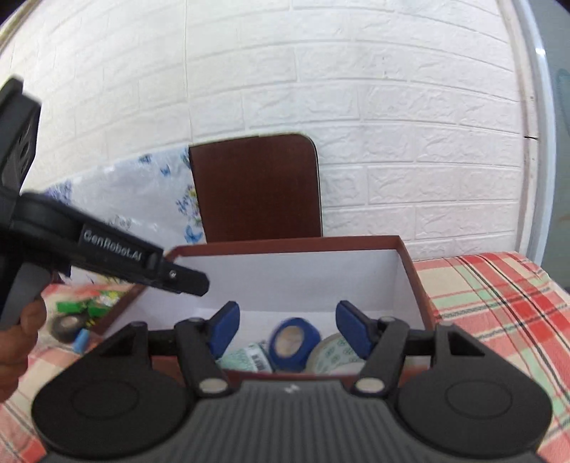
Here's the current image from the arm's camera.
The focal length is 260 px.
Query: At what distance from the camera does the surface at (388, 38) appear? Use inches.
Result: 13.3
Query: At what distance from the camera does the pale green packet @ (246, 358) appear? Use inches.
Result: 9.6
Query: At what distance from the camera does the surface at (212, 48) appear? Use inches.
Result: 13.9
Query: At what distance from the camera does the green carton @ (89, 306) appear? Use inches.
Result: 13.4
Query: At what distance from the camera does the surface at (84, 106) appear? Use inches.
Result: 14.9
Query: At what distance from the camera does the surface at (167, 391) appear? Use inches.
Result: 2.0
